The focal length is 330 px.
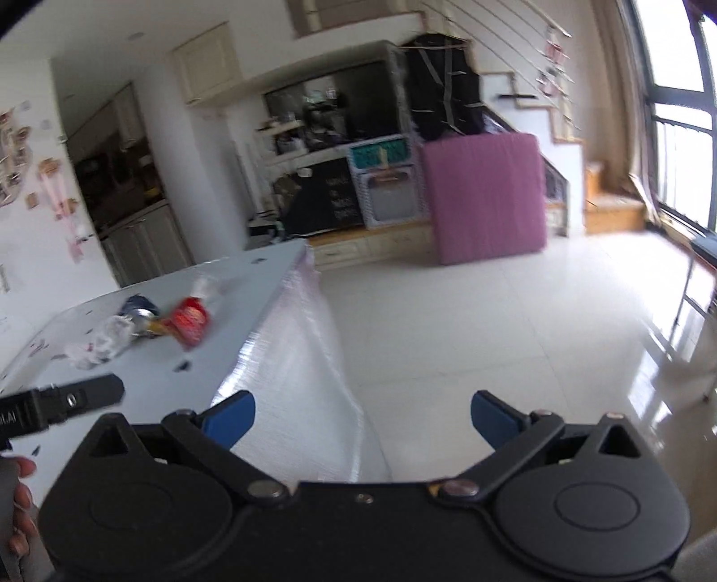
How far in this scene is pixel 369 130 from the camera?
207.9cm

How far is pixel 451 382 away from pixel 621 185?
2262 millimetres

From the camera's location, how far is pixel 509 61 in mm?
1420

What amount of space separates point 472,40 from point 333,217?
1.50 meters

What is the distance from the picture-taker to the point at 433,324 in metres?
1.58

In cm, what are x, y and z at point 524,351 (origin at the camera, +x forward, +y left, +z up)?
(128.1, -65.7, -16.2)

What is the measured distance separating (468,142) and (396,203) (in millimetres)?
621

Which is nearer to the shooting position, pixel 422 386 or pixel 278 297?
pixel 278 297

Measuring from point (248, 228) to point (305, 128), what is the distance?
3.103ft

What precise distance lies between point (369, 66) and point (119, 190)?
2.68 metres

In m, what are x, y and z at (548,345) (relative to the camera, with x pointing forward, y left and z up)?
(1.269, -0.770, -0.140)

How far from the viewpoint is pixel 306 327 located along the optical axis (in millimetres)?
608

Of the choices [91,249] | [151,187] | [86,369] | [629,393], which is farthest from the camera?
[151,187]

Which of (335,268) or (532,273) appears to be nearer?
(532,273)

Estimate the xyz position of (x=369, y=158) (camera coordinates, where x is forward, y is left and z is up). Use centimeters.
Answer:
(189.0, -1.4, 93.6)

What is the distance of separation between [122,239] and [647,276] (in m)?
3.96

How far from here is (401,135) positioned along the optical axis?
1.80 m

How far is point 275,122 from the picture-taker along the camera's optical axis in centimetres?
193.0

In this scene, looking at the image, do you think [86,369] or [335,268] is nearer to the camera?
[86,369]

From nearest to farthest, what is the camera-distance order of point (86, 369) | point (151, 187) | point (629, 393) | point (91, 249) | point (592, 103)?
point (86, 369)
point (629, 393)
point (91, 249)
point (592, 103)
point (151, 187)

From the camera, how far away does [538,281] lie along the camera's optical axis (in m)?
1.67

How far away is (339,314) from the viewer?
1856 millimetres

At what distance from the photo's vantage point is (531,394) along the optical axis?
42.92 inches
